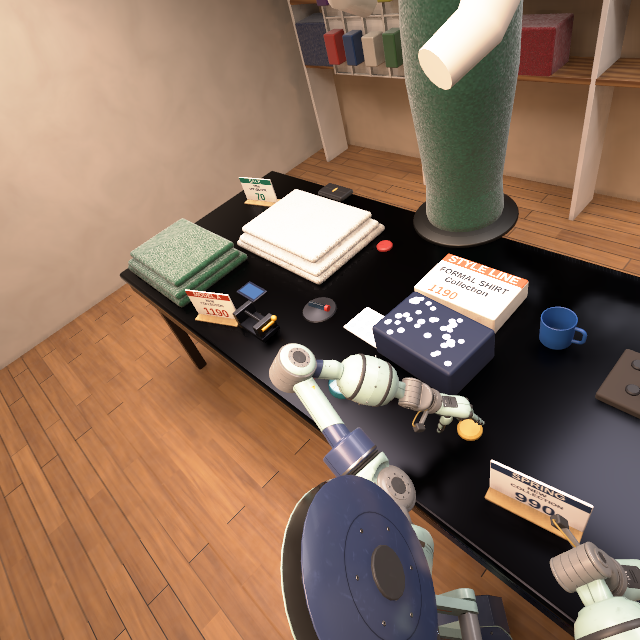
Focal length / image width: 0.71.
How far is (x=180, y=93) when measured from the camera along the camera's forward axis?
11.430 feet

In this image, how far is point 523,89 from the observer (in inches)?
119.61

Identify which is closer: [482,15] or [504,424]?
[482,15]

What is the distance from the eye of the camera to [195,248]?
7.129ft

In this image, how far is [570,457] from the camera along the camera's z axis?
119.4 cm

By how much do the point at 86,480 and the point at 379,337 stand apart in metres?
1.93

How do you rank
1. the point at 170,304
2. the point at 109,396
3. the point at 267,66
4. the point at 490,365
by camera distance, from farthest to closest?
the point at 267,66
the point at 109,396
the point at 170,304
the point at 490,365

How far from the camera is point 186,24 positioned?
10.912 feet

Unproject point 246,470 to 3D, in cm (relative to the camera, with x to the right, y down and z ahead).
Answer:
(-36.6, 74.9, 229.0)

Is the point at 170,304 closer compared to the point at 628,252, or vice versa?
the point at 170,304

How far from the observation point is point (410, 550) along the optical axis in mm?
669

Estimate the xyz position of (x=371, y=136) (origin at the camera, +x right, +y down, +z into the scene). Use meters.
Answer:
(0.481, -1.712, 4.291)

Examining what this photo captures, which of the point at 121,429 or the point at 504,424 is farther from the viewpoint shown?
the point at 121,429

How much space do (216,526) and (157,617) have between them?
1.328 feet

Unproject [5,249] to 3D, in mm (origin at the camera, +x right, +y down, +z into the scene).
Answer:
(-2110, -473, 3085)

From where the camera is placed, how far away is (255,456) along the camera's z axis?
2.33m

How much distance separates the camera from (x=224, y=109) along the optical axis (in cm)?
377.7

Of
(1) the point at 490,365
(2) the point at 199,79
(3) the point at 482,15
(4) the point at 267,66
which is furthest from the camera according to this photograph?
(4) the point at 267,66

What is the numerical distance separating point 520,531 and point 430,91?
1.33m

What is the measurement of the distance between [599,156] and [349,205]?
5.748 feet

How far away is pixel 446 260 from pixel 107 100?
107.68 inches

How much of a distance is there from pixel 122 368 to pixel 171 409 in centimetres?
60.1

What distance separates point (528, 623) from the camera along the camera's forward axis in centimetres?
160.2
